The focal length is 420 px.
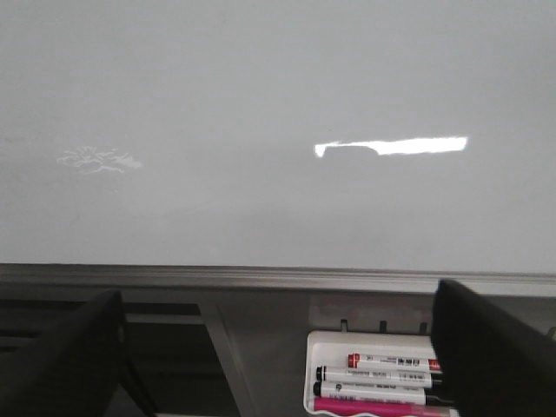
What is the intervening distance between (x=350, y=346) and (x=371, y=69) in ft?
0.941

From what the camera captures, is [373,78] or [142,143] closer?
[373,78]

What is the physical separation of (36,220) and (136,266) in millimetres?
100

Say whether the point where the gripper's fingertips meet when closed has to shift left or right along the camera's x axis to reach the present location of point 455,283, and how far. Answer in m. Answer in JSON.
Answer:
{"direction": "right", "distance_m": 0.045}

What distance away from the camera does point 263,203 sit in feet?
1.127

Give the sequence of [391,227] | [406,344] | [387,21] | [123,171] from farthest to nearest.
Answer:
[406,344] > [123,171] > [391,227] > [387,21]

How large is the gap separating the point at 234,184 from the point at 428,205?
0.152 metres

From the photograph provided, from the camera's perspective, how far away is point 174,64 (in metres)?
0.338

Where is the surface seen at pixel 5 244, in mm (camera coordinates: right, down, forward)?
(-250, 41, 388)

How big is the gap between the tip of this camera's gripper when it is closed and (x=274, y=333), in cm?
36.8

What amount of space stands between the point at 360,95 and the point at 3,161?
31.2cm

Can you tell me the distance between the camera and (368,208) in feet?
1.086

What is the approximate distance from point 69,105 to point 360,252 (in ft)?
0.883

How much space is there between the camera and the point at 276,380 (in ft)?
1.754

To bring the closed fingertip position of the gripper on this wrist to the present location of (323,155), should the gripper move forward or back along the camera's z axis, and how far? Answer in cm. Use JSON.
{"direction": "forward", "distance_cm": 21.3}

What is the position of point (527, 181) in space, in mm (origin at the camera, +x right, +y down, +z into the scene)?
(178, -13, 310)

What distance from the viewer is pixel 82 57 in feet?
1.144

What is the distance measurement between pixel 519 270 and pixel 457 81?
0.486 ft

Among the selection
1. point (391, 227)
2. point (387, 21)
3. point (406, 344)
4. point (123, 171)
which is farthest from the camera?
point (406, 344)

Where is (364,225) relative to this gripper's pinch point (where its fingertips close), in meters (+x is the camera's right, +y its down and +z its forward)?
(0.064, -0.011, 0.216)

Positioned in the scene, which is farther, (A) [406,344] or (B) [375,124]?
(A) [406,344]

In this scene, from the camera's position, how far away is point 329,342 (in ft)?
1.489

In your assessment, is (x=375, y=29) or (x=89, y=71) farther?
(x=89, y=71)

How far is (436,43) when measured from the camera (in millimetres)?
304

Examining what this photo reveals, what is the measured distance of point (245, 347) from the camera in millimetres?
488

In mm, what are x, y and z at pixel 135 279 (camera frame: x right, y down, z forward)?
(-125, 69, 368)

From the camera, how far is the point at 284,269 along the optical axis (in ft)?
1.142
